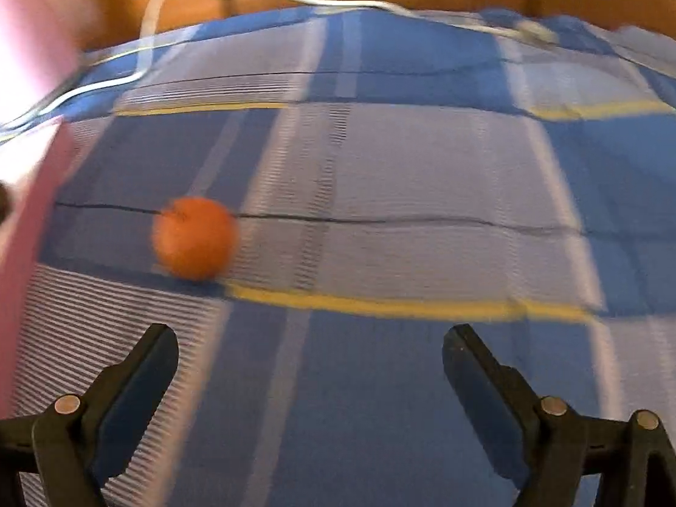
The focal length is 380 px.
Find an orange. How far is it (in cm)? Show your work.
Pixel: (194, 237)
Edges: (194, 197), (194, 280)
Apparent size = 280 - 197 = 83 px
Real size ~ 3.7 cm
Depth = focal length * real size / apparent size = 380 * 3.7 / 83 = 16.9 cm
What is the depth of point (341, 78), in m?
0.280
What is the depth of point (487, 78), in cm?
24.5
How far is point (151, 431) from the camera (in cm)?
12.3
